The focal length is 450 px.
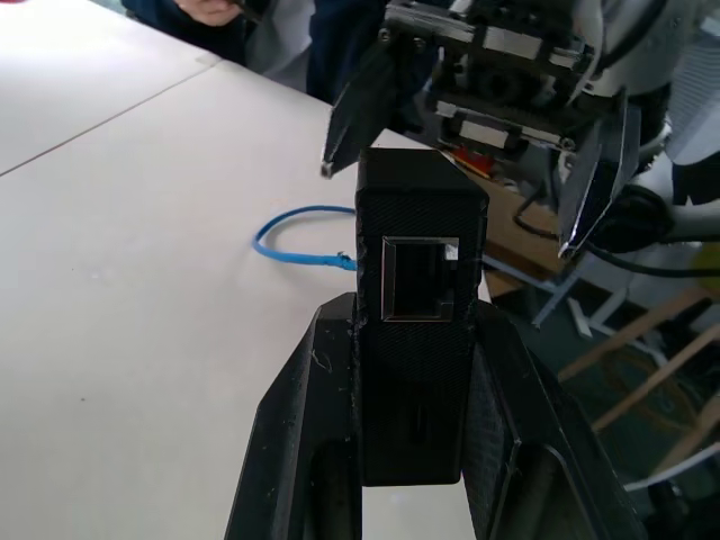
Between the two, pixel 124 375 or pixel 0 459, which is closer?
pixel 0 459

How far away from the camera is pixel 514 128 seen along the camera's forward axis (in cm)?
18.4

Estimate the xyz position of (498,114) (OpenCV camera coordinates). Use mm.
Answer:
(55, -64, 179)

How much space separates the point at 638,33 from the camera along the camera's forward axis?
0.198 m

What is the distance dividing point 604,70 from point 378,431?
19.7cm

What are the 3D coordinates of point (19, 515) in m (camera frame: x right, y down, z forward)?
(-0.131, 0.093, 0.168)

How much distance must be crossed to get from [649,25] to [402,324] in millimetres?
212

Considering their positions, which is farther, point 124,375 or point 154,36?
point 154,36

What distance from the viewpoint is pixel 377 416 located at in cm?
8.0

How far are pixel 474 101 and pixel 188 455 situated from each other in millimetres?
201

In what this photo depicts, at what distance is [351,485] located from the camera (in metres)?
0.061

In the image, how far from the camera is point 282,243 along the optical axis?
14.41 inches

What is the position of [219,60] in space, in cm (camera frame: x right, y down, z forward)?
(-22.3, -33.5, 69.7)

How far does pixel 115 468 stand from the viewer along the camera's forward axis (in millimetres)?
193

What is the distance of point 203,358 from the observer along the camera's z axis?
25.2cm

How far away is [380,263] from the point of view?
2.89 inches

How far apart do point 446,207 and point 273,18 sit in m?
0.831

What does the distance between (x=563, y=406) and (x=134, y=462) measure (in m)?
0.199

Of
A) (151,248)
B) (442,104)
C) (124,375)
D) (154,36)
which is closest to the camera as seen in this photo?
(442,104)

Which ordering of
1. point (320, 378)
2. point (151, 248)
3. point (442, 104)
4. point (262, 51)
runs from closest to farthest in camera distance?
1. point (320, 378)
2. point (442, 104)
3. point (151, 248)
4. point (262, 51)

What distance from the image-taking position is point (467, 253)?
7.3cm

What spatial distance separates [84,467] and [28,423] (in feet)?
0.110

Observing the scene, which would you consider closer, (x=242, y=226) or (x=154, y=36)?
(x=242, y=226)
